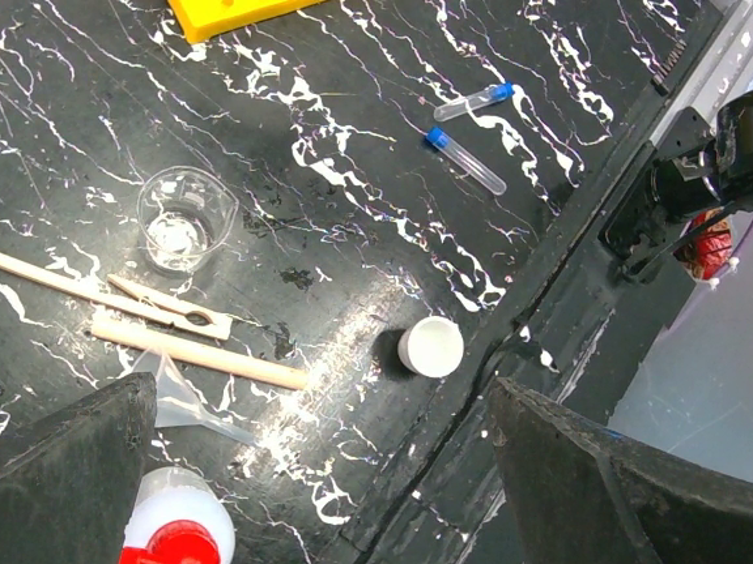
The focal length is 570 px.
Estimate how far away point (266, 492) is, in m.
0.404
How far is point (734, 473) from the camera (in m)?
0.549
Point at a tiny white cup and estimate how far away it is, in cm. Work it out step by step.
Position in the image: (433, 346)
Opposite edges: (403, 336), (462, 356)
Apparent size = √((462 - 403)² + (356 - 336)²) = 62 px
Physical size ≈ 4.8 cm
Distance = focal length · physical size / apparent size = 570 · 4.8 / 62 = 44.1 cm
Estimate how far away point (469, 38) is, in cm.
51.2
